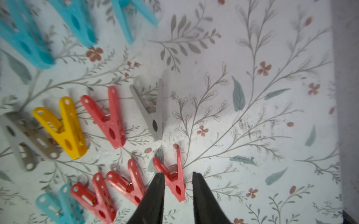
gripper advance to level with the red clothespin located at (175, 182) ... 2.6 cm
